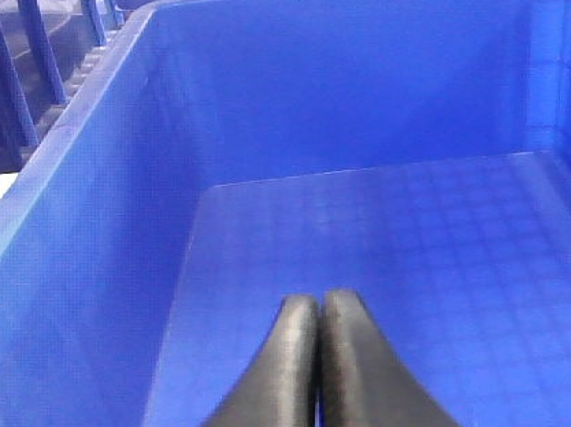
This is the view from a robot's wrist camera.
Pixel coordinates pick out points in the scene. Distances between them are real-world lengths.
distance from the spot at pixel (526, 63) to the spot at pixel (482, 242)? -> 147 mm.
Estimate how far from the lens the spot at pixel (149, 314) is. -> 415 mm.
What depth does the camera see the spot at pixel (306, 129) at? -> 551 mm.
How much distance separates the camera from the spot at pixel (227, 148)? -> 562 mm.
